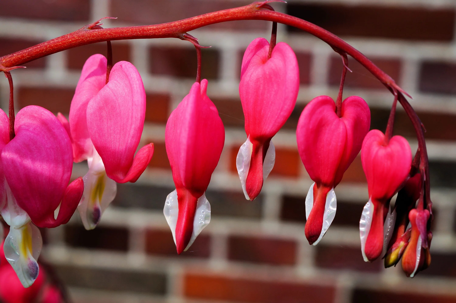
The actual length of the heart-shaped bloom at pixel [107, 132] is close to 30 mm.
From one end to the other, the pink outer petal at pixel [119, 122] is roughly 21 mm.
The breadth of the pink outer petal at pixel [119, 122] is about 10 mm.
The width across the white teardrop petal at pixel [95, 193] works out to 6 mm.
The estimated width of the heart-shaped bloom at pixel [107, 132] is 16 mm.
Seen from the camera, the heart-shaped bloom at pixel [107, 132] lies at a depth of 106 mm.
